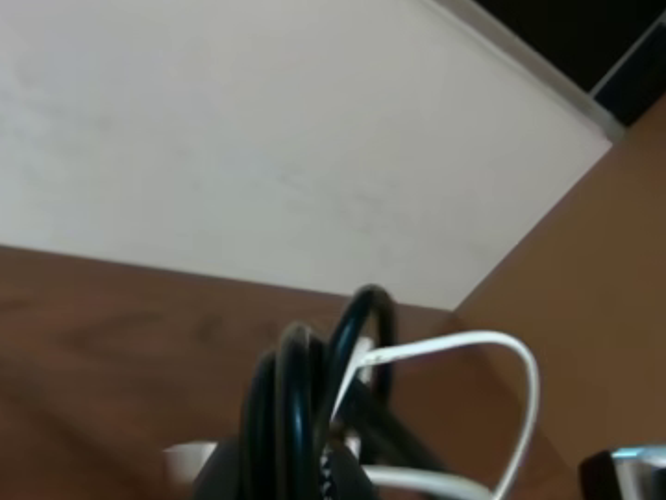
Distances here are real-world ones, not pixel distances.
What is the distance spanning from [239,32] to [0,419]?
340 mm

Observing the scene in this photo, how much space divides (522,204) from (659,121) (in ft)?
0.683

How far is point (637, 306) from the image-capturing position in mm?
842

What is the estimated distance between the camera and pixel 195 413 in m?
0.504

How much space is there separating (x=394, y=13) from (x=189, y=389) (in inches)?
15.01

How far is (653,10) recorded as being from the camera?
2.811 feet

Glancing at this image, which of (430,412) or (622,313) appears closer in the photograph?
(430,412)

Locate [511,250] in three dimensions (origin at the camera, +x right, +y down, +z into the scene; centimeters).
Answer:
(28.1, 0.2, 98.1)

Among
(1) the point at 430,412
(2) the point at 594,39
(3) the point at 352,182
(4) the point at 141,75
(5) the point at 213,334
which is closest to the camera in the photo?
(4) the point at 141,75

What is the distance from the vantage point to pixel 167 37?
45.3 cm

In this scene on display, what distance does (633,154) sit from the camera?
0.878 meters

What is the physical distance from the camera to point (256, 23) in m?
0.484

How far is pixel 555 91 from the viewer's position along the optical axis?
753 millimetres

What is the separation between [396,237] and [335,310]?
0.124m

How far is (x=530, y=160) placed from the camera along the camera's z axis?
82.3 cm

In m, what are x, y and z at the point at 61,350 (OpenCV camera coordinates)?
(-0.217, 0.081, 0.462)

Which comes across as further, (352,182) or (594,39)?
(594,39)

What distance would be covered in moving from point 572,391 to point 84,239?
0.701 m

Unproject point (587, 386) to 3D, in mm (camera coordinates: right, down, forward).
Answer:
(357, 193, 872)

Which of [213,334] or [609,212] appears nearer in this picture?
[213,334]

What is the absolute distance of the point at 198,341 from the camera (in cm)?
57.5

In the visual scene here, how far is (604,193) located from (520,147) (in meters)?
0.191

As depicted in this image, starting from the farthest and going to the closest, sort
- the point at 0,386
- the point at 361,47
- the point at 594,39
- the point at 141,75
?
1. the point at 594,39
2. the point at 361,47
3. the point at 141,75
4. the point at 0,386
